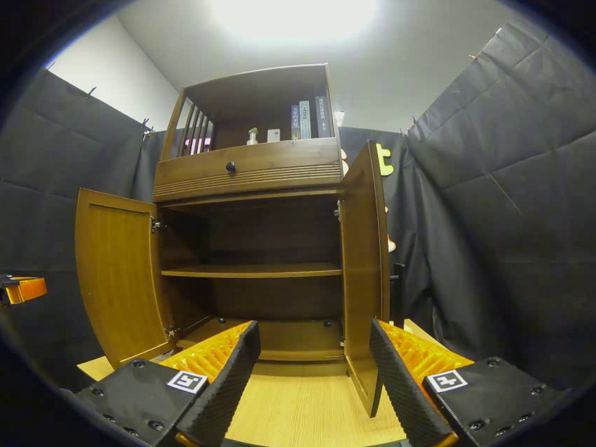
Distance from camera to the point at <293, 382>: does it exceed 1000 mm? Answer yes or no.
No.

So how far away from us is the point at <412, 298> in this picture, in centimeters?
113.5 cm.

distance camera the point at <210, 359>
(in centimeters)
8.9 cm.

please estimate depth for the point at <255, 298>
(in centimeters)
92.7 cm.

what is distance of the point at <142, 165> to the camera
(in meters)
1.179 m.

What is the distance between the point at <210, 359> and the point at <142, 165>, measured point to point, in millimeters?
1549 mm.

